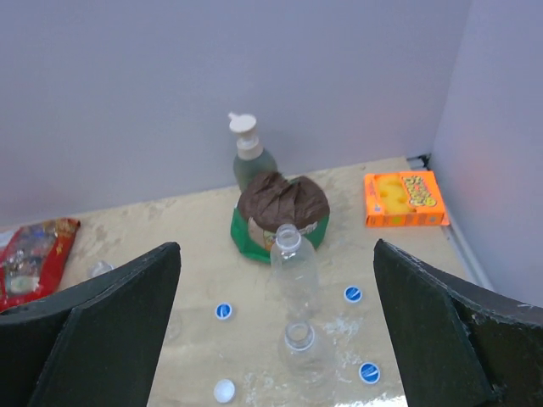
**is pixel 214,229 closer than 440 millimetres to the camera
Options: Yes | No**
No

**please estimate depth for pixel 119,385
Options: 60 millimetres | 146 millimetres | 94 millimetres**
94 millimetres

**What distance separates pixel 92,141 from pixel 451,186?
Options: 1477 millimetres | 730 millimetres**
730 millimetres

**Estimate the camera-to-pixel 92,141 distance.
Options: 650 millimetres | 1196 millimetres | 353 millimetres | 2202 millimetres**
650 millimetres

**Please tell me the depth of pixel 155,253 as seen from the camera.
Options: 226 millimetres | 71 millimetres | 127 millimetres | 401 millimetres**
127 millimetres

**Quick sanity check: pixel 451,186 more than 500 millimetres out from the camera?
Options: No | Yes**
Yes

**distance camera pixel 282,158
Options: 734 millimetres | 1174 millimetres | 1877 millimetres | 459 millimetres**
734 millimetres

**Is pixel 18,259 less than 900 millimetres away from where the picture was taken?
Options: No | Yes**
Yes

